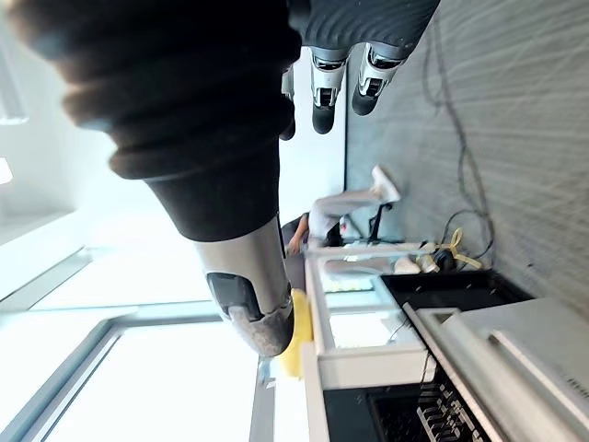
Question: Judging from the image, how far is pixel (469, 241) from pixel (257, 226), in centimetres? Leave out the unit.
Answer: 101.3

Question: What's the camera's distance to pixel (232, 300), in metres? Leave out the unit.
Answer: 0.081

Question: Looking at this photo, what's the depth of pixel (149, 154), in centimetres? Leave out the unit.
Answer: 5.8

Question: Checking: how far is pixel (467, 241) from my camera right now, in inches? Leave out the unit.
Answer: 35.5

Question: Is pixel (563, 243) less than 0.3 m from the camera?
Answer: no

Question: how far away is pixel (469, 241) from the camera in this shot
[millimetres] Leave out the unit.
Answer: 896

